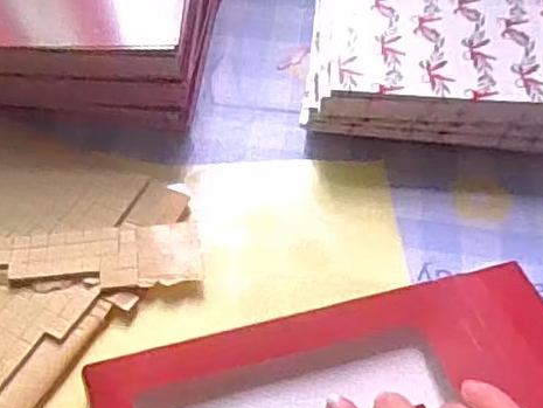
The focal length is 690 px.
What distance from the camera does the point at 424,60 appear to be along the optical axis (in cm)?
42.3

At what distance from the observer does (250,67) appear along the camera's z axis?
0.489 m

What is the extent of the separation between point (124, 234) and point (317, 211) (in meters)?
0.114

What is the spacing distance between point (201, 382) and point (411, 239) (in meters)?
0.146

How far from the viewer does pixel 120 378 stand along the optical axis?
325 millimetres

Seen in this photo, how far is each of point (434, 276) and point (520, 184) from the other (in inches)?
3.35

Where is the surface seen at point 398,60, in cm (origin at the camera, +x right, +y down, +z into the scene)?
(7.5, -8.6, 42.3)

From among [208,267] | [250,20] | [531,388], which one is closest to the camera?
[531,388]

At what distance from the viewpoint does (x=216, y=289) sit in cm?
37.6

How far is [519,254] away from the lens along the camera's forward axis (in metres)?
0.397

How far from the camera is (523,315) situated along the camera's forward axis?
0.374 meters

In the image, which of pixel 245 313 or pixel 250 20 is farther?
pixel 250 20

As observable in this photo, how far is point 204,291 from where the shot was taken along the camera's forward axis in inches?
14.74

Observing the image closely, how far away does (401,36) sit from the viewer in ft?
1.431

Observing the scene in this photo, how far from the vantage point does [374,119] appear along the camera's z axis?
1.364 ft

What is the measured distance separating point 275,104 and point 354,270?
0.135 m

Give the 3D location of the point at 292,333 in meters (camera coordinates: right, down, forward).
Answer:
(0.010, 0.068, 0.365)

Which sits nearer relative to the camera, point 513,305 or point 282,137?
point 513,305

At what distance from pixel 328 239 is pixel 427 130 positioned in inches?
3.58

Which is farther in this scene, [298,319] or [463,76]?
[463,76]

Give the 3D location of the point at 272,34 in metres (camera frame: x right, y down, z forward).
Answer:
(0.000, -0.125, 0.510)

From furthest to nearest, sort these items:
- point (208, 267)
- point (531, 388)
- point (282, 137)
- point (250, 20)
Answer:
point (250, 20) > point (282, 137) > point (208, 267) > point (531, 388)

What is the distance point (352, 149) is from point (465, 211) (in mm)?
77
